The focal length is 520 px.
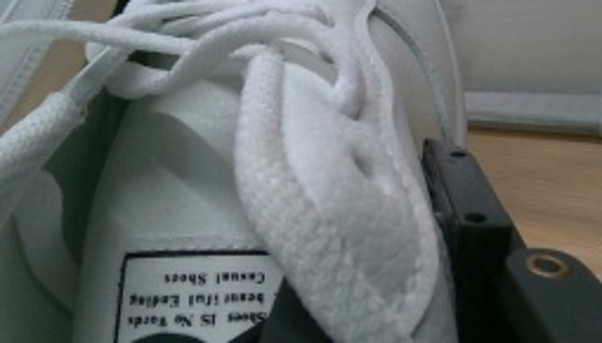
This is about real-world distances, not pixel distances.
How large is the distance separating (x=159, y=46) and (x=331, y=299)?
0.061 meters

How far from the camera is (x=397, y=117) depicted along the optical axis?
0.087 meters

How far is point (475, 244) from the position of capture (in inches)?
2.93

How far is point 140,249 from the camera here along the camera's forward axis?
9.4 cm

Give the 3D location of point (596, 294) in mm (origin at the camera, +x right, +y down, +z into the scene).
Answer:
(37, 16, 61)

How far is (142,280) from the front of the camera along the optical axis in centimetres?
9.2

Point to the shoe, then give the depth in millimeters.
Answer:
(277,107), 77 millimeters

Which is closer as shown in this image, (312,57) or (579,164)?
(312,57)

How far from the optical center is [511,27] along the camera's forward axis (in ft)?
1.072

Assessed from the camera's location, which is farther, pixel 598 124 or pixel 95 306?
pixel 598 124

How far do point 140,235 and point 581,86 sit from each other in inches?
9.83

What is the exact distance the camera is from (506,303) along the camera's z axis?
2.73 inches

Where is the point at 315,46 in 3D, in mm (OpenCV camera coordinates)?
(3, -22, 92)

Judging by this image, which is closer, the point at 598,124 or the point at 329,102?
the point at 329,102

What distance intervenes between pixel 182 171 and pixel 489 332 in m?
0.059

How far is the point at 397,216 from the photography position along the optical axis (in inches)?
2.73

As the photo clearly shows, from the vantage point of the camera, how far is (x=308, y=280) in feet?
0.204

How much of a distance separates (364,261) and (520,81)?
261mm
